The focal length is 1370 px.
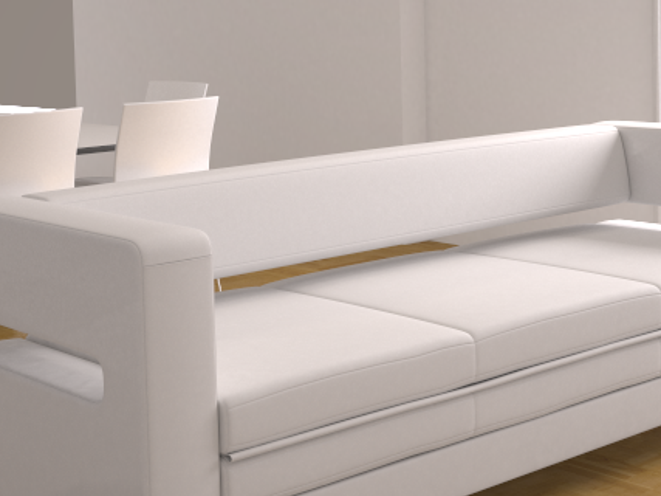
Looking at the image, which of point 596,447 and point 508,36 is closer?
point 596,447

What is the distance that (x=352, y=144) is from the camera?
759cm

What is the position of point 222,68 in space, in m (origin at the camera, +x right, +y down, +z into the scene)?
(-0.66, -1.09, 8.35)

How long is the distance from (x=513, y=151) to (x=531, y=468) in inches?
46.3

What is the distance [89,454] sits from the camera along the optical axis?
2862mm

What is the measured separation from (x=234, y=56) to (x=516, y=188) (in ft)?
13.7

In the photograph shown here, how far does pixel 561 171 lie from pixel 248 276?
8.03ft

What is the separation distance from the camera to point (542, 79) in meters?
6.80

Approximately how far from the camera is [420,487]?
3.25m

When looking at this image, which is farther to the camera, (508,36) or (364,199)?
(508,36)

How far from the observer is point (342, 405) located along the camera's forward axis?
3.03 meters

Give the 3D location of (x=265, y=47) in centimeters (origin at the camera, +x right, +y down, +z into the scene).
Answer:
(-38, -118, 801)

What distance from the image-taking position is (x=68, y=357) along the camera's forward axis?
125 inches

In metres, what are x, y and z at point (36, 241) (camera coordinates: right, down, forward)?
(-0.63, -0.01, 2.92)

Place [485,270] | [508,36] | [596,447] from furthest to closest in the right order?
[508,36], [485,270], [596,447]

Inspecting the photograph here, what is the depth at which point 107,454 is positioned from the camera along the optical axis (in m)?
2.81

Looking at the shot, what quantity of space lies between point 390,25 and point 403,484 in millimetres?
4382

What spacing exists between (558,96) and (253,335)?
3832 millimetres

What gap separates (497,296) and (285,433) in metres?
0.91

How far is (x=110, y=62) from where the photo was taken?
9233mm

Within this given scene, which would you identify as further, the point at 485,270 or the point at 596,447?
the point at 485,270

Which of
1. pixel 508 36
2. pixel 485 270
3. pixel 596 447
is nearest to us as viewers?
pixel 596 447

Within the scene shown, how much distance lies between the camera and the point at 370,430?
3.11 metres
